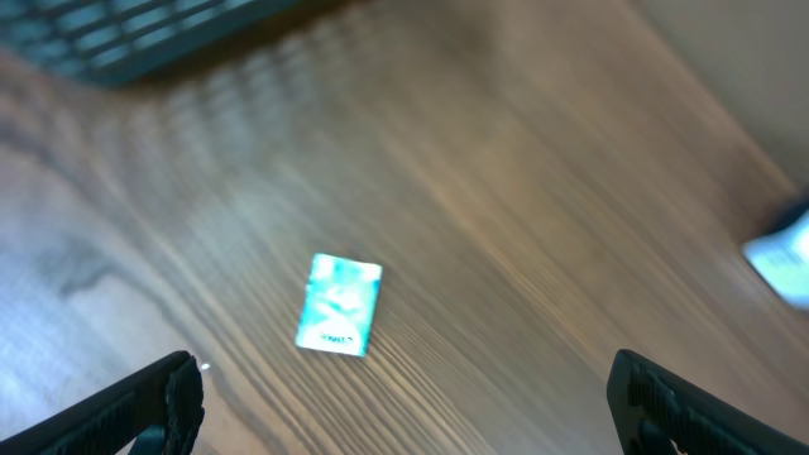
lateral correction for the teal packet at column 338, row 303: Left
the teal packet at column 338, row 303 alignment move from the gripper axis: 53 mm left / 124 mm down
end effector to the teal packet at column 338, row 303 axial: 194 mm
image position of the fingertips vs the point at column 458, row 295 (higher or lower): Lower
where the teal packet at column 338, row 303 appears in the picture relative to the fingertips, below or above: Above
